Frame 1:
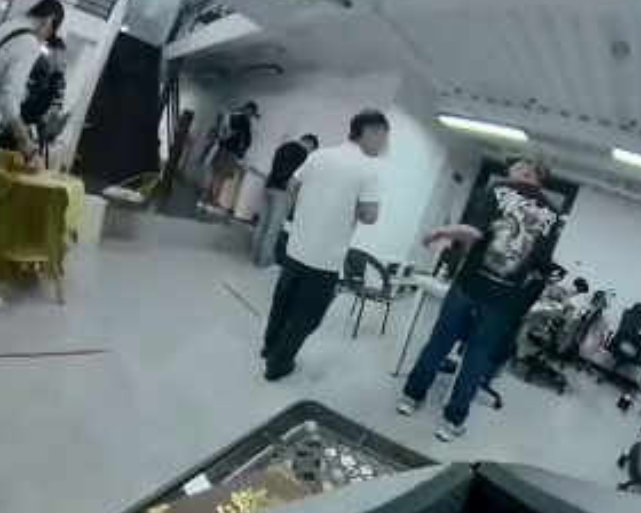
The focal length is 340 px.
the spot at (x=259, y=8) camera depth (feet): 12.1
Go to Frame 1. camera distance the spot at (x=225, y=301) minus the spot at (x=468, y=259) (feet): 4.5
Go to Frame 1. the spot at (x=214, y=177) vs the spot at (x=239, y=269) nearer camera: spot at (x=239, y=269)
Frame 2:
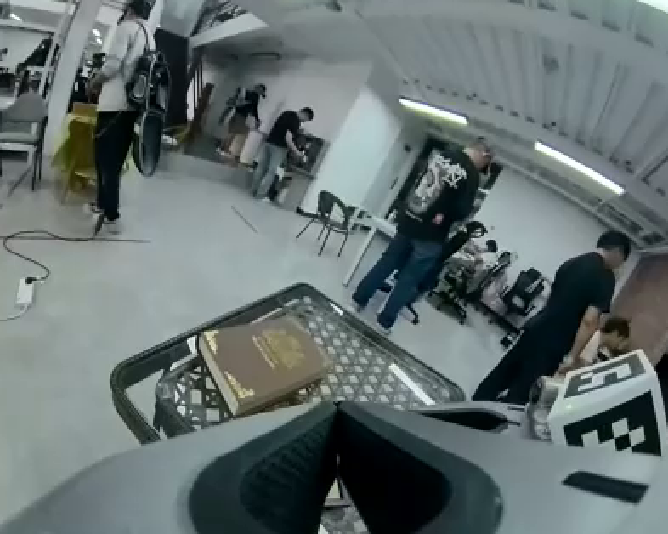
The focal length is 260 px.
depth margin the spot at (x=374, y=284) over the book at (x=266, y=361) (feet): 5.4
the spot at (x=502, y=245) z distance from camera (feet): 13.3
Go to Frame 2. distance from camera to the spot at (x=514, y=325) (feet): 12.2
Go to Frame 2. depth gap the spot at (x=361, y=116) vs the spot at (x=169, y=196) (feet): 4.4
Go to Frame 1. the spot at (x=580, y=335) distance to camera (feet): 8.5
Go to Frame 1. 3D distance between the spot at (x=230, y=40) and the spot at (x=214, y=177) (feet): 6.3
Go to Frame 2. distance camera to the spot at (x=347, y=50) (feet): 11.1
